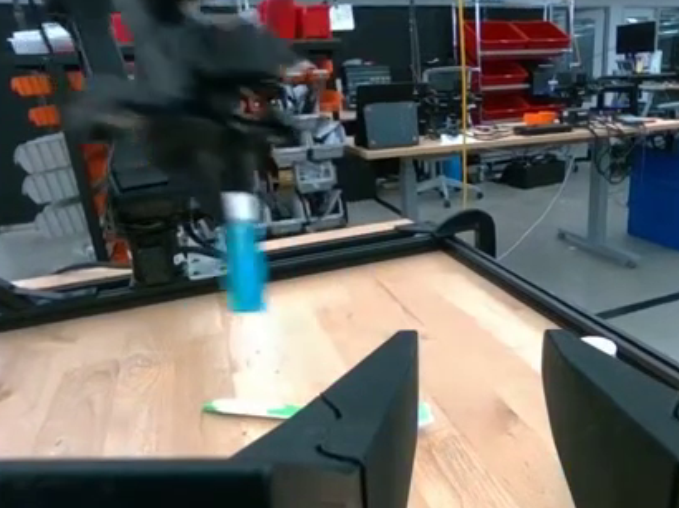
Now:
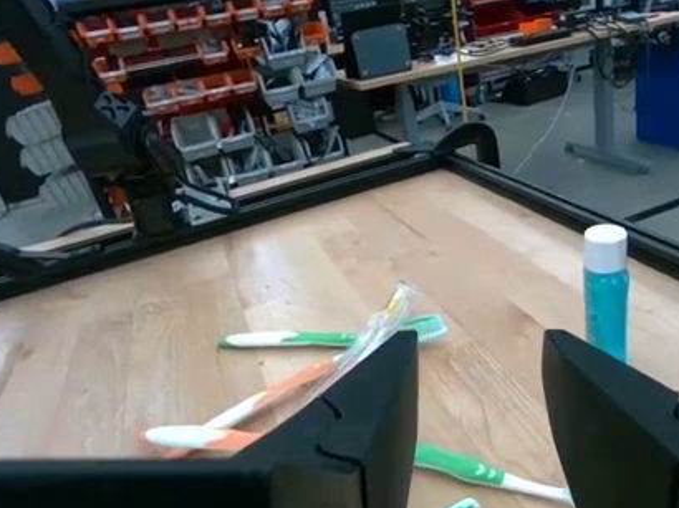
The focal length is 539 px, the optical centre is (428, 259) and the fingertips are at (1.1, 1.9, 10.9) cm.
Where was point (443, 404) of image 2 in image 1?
[422, 496]
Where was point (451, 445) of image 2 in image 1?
out of view
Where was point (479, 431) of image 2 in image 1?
out of view
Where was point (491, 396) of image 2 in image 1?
[470, 493]
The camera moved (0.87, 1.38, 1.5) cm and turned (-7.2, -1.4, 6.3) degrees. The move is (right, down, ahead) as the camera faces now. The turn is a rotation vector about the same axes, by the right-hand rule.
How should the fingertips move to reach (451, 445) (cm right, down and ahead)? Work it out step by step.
In image 1: out of view, so can't triangulate
Depth by eye ≈ 29.4 cm
Right of the camera = (x - centre x) · depth / focal length = (451 - 428) · 29.4 / 539 = 1.3 cm
Down from the camera = (y - centre y) · depth / focal length = (445 - 259) · 29.4 / 539 = 10.1 cm
Offset = (right, down, depth) - fingertips = (1.3, 10.1, 29.4) - (1.1, 1.9, 10.9) = (0.2, 8.2, 18.5) cm
Is that point where the fingertips would close? no
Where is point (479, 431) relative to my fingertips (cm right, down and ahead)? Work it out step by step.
In image 1: out of view, so can't triangulate
Depth by eye ≈ 30.1 cm
Right of the camera = (x - centre x) · depth / focal length = (479 - 428) · 30.1 / 539 = 2.8 cm
Down from the camera = (y - centre y) · depth / focal length = (431 - 259) · 30.1 / 539 = 9.6 cm
Offset = (right, down, depth) - fingertips = (2.8, 9.6, 30.1) - (1.1, 1.9, 10.9) = (1.7, 7.7, 19.2) cm
Is that point where the fingertips would close? no
